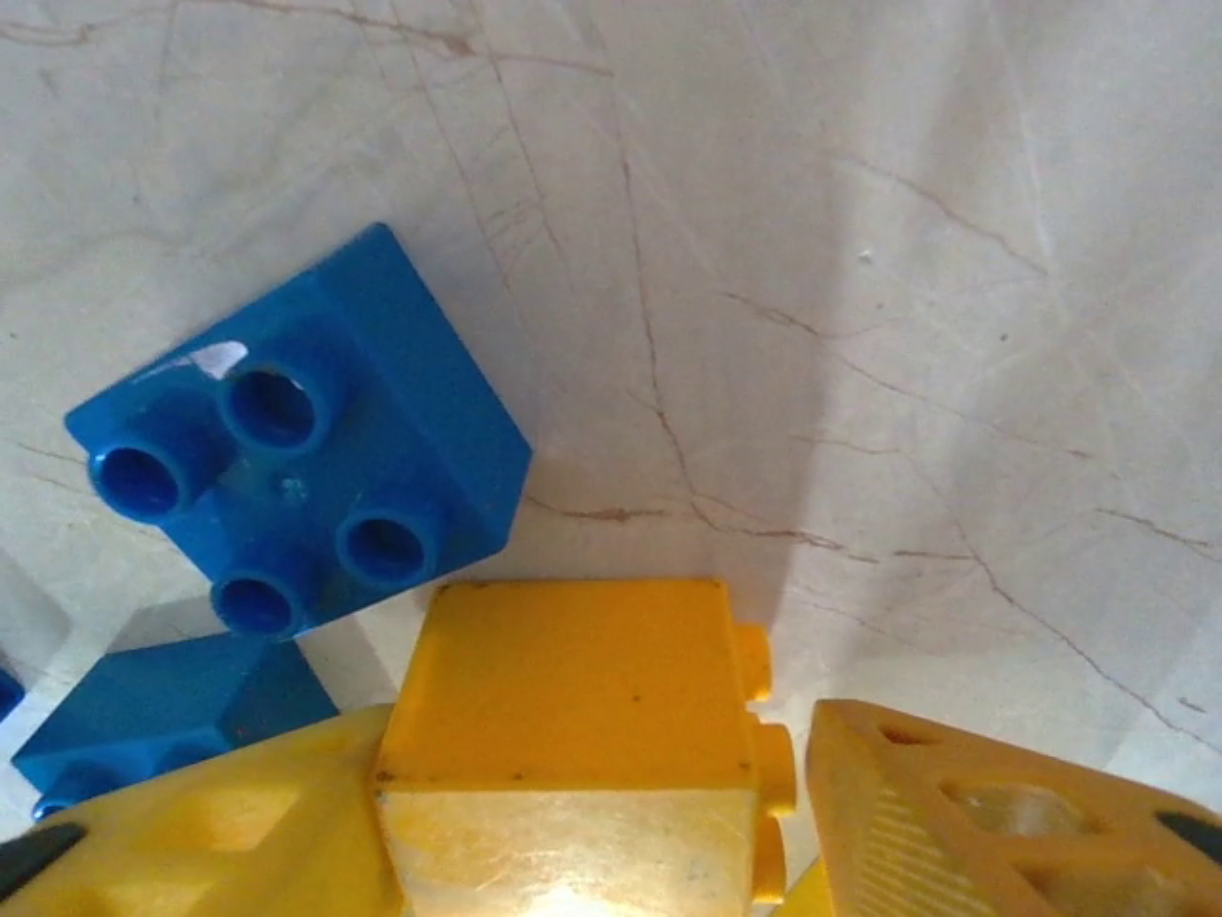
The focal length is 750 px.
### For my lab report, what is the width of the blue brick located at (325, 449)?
3.6 cm

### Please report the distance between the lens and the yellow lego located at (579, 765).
7.3 cm

